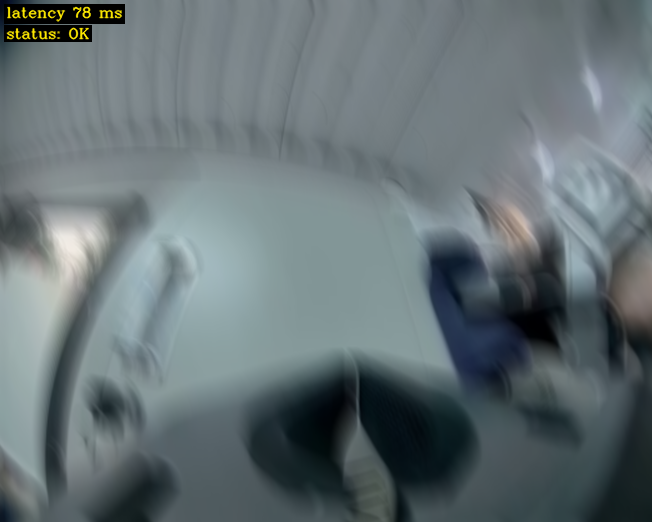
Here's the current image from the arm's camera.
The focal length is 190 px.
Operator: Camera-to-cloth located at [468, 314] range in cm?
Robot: Somewhere near 15.1 centimetres.
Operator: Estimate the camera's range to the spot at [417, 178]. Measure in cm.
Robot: The camera is 134.1 centimetres from the spot at [417, 178].
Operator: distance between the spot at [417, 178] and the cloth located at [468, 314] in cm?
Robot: Around 151.2 centimetres, point to point.
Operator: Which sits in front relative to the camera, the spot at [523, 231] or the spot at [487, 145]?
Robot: Pretty sure it's the spot at [487, 145].
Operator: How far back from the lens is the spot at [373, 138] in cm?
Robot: 112.8 centimetres.
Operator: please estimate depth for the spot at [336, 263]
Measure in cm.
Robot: Roughly 19.4 centimetres from the viewpoint.
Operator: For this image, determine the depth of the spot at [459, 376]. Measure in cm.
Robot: It's 13.4 centimetres away.
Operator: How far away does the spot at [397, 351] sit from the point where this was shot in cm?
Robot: About 14.6 centimetres from the camera.
